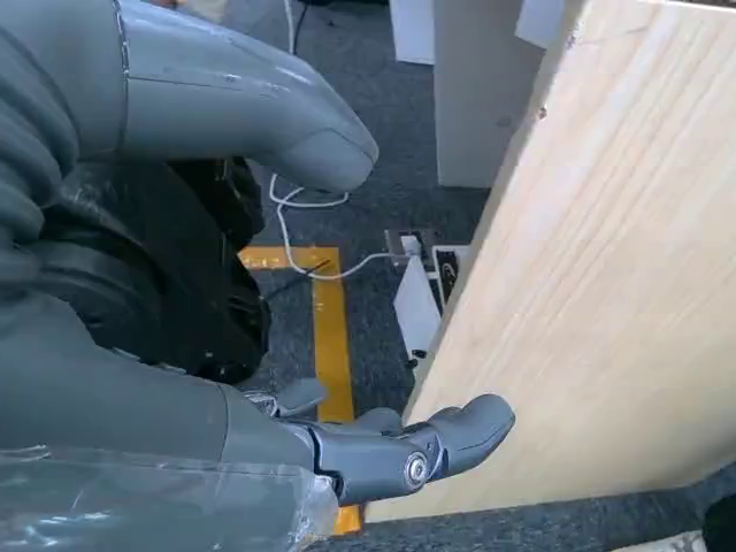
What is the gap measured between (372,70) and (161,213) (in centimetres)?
137.4

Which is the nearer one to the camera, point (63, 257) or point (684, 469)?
point (63, 257)

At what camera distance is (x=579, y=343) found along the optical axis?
0.40 meters

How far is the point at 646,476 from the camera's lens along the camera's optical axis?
0.72 metres

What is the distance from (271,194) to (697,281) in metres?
0.91

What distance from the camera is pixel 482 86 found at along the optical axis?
3.469ft

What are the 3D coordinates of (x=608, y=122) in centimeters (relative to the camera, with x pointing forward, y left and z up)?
(23.9, -11.8, 7.5)

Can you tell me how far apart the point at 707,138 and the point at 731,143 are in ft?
0.06

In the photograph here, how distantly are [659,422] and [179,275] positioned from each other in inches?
21.15

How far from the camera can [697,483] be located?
2.630ft

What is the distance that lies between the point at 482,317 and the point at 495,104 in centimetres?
86.0

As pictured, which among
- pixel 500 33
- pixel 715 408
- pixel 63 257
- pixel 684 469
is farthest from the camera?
pixel 500 33

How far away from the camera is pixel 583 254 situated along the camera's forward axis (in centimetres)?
31.4

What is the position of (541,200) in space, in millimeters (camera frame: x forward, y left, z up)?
(274, -96, 42)

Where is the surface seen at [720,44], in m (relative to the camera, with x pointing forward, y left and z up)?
(0.214, -0.155, 0.102)

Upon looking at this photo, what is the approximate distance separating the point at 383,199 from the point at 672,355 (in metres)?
0.82

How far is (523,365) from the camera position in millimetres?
415

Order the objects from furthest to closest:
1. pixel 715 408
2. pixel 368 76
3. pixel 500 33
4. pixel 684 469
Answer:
pixel 368 76, pixel 500 33, pixel 684 469, pixel 715 408

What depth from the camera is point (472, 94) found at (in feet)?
3.53

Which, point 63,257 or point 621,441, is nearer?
point 63,257

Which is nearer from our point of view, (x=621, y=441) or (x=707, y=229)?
(x=707, y=229)

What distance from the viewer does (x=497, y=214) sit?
0.28 m

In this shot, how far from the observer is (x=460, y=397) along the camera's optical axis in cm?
44.8
